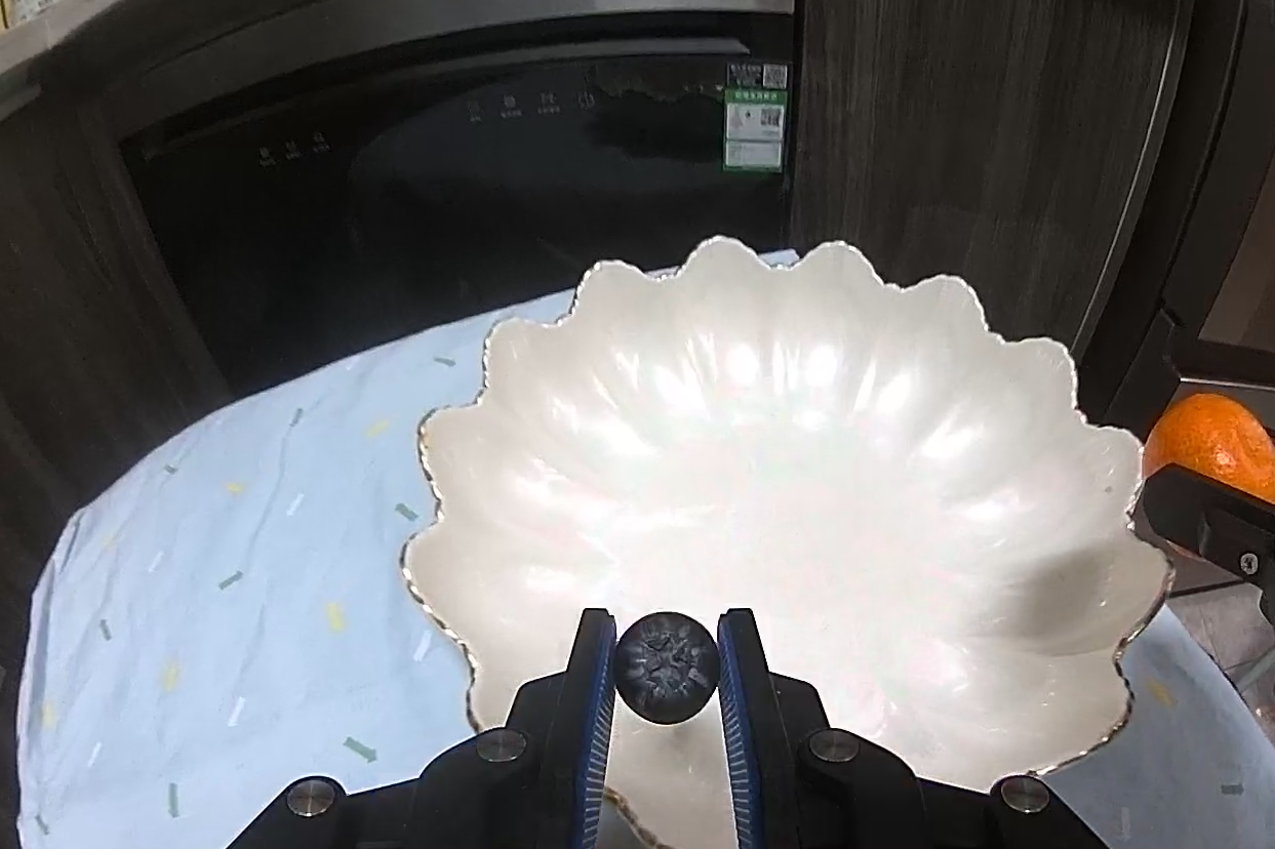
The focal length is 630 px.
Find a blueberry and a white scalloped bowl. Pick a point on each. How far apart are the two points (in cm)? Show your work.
Blueberry: at (664, 665), depth ≈ 11.4 cm
White scalloped bowl: at (812, 443), depth ≈ 29.8 cm
Gap in the image plane ≈ 8.7 cm
Depth gap = 29.8 - 11.4 = 18.4 cm
Distance = √(gap in the image plane² + depth gap²) = √(8.7² + 18.4²) = 20.4 cm
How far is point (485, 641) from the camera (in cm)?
18.9
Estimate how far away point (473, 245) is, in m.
0.48
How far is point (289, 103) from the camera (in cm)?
36.7
